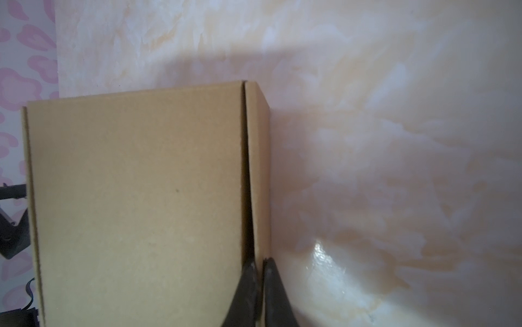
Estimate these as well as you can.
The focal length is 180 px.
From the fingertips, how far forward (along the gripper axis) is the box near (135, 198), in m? 0.021 m
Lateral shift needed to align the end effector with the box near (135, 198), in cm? 6.7 cm left
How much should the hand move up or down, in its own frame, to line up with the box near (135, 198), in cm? 2.7 cm up
